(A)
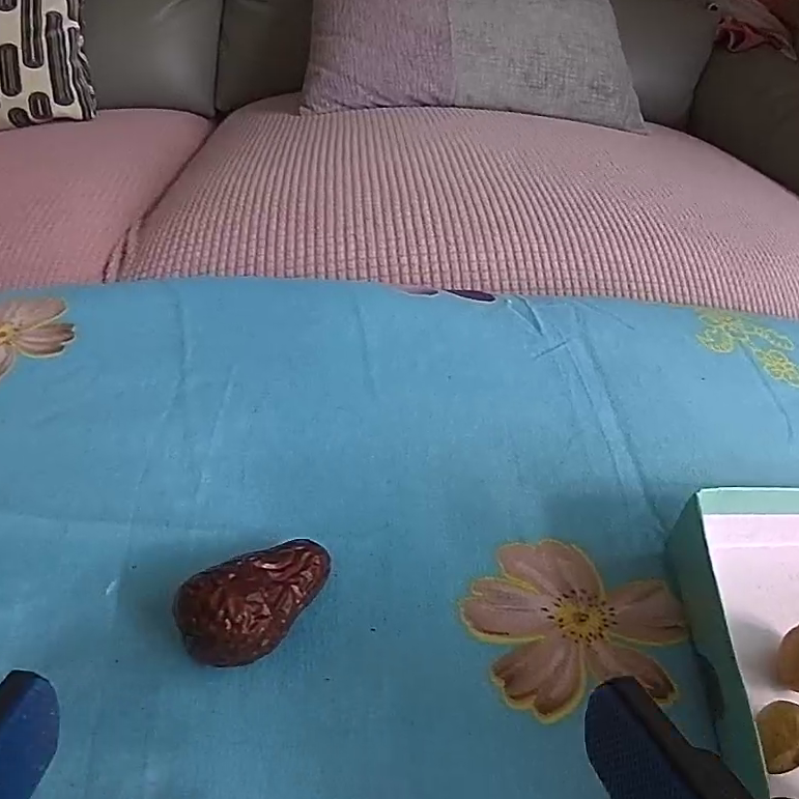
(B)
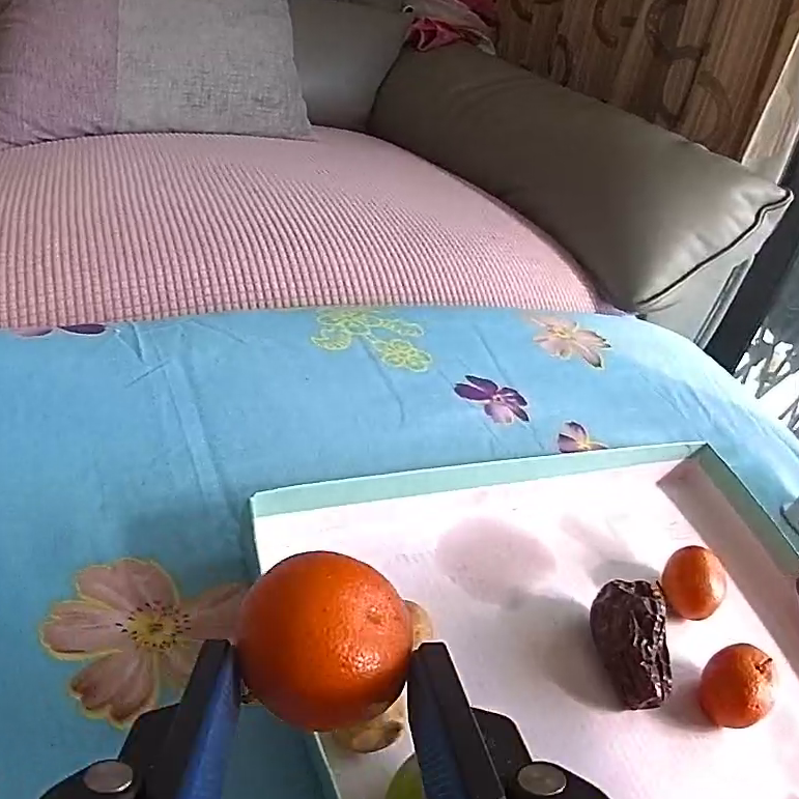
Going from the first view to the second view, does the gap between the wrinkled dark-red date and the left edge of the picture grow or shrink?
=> grow
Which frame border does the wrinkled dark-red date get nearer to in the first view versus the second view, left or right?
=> left
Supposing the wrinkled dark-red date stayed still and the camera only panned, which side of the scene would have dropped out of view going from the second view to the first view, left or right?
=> left
